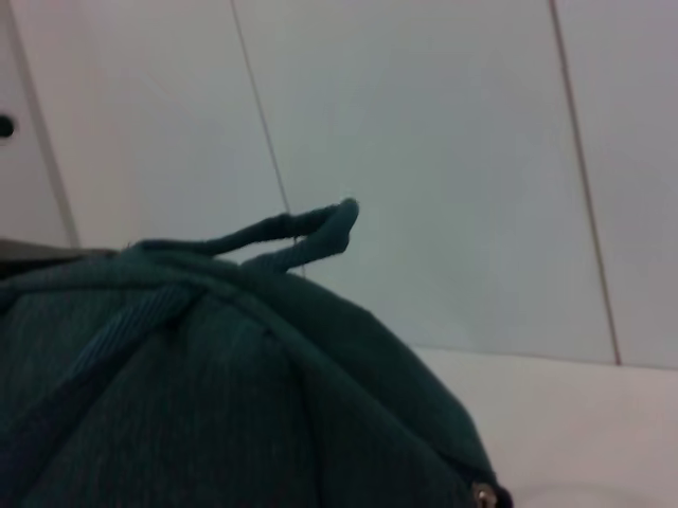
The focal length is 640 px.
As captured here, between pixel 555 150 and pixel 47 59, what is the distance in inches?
37.19

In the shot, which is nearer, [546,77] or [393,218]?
[546,77]

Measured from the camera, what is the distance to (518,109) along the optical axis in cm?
49.0

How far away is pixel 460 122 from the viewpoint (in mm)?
530

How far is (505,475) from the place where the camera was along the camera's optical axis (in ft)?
1.416

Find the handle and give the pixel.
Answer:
[307, 228]

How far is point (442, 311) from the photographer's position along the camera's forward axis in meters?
0.611

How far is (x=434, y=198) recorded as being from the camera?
0.573 m

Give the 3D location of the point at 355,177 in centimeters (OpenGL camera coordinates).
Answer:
(0.9, 7.9, -63.6)

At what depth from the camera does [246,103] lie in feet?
2.388

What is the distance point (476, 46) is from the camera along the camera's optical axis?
49.9 cm

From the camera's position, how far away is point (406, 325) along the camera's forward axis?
2.137ft

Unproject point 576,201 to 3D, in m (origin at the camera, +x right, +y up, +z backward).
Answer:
(0.172, 0.041, -0.481)

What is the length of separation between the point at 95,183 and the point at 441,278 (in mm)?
734

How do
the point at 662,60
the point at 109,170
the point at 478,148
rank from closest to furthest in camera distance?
the point at 662,60 < the point at 478,148 < the point at 109,170

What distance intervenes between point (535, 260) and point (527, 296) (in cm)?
3.5

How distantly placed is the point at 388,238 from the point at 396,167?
0.074m

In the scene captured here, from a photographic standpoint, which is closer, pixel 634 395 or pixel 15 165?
pixel 634 395
